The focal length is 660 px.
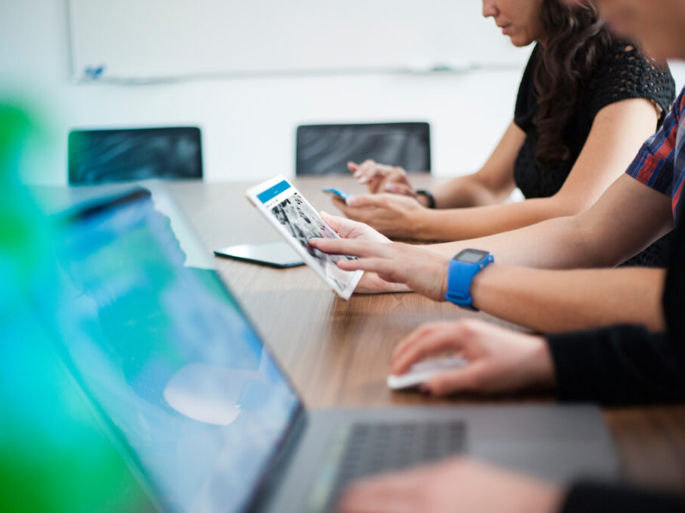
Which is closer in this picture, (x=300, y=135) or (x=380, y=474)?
(x=380, y=474)

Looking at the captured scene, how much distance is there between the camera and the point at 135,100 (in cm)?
377

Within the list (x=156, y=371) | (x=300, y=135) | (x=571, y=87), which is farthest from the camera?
(x=300, y=135)

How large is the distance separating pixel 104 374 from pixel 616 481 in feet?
1.30

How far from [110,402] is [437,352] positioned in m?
0.30

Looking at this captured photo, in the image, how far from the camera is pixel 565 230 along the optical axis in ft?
3.46

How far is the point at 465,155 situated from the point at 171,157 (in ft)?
5.97

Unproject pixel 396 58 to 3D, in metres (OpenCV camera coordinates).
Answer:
(0.29, -1.06, 3.51)

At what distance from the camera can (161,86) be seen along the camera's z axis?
3724 mm

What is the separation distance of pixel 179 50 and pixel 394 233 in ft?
8.81

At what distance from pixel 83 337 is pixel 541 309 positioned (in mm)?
478

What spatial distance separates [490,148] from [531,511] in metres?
3.41

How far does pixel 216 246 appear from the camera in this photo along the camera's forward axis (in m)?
1.30

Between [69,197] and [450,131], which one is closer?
[69,197]

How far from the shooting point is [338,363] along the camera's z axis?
0.72 m

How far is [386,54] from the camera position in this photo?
3506 mm

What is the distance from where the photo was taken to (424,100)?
3593 mm

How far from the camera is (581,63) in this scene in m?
1.40

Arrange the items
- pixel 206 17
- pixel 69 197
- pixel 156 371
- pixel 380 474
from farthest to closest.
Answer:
pixel 206 17 → pixel 69 197 → pixel 156 371 → pixel 380 474

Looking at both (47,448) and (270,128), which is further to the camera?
(270,128)

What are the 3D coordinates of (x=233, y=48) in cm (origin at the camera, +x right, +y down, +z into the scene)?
(-59, -113, 359)

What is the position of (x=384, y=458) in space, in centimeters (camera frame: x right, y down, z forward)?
(3, 15, 49)

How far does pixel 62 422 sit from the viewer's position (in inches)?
26.9
